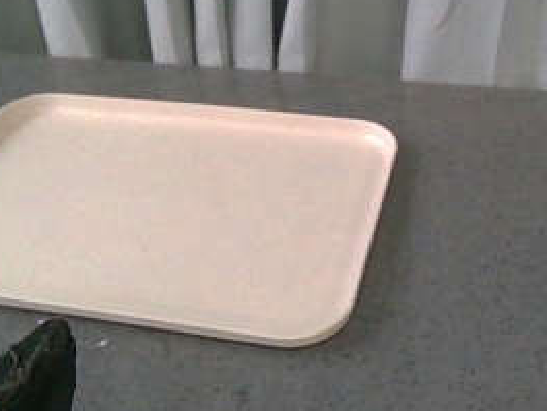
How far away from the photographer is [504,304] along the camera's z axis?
452mm

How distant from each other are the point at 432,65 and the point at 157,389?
0.367 metres

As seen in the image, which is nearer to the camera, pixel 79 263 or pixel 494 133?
pixel 79 263

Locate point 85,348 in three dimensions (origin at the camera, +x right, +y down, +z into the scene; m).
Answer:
(-0.098, 0.075, 0.451)

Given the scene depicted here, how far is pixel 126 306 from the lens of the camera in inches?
18.50

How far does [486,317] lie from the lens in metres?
0.446

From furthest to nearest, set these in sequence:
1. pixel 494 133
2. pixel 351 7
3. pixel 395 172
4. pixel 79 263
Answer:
1. pixel 351 7
2. pixel 494 133
3. pixel 395 172
4. pixel 79 263

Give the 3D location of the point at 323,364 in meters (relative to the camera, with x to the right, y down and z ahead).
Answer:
(0.026, 0.081, 0.427)

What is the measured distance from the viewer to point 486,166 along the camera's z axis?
0.571m

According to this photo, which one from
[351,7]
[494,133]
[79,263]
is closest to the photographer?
[79,263]

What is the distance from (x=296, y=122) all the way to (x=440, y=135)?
0.109m

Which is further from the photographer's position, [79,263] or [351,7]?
[351,7]

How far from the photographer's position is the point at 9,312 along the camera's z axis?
478 millimetres

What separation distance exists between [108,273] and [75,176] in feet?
0.388

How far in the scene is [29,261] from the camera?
1.677ft

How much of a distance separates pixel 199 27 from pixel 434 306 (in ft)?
1.151

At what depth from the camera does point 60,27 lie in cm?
73.2

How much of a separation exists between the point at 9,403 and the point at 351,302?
0.377 metres

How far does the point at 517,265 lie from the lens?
478 mm

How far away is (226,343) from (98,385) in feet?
0.221

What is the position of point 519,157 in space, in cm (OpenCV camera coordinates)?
(17.6, -3.4, 57.7)

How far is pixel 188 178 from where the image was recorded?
578 mm
